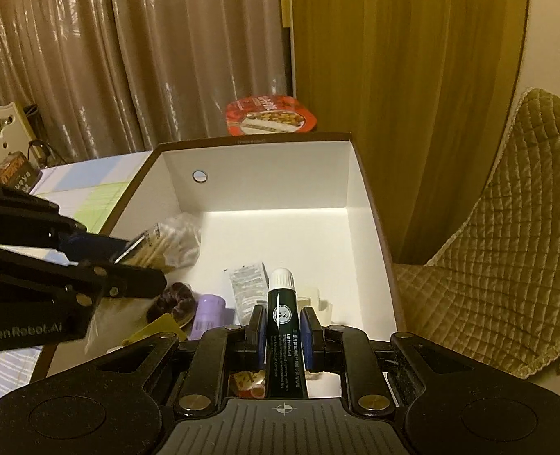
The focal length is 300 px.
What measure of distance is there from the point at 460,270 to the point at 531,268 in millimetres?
245

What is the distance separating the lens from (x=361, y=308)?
0.954 ft

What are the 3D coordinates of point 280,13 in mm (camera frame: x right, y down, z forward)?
(-3, -871, 1030)

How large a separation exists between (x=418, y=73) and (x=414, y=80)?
18mm

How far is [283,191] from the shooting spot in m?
0.392

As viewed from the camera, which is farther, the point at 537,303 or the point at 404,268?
the point at 404,268

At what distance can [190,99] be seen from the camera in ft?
4.448

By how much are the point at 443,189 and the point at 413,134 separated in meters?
0.181

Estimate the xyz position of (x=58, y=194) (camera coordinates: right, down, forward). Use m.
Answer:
(-0.459, -0.074, 0.514)

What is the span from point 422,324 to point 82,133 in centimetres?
176.6

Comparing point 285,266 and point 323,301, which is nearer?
point 323,301

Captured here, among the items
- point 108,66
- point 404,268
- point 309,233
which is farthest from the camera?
point 108,66

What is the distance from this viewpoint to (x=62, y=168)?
59.8 cm

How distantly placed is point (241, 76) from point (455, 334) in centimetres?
127.4

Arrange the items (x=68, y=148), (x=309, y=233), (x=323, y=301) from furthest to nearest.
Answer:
(x=68, y=148)
(x=309, y=233)
(x=323, y=301)

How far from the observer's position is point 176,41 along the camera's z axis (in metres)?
1.154

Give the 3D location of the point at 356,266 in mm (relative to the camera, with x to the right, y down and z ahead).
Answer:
(84, 42, 327)

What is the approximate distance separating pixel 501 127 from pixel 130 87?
4.905 ft

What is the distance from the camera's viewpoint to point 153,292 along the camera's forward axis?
0.491 feet

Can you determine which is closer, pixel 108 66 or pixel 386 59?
pixel 386 59

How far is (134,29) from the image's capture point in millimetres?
1079

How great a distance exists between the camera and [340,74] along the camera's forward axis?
51.1 cm

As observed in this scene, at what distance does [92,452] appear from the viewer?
34mm
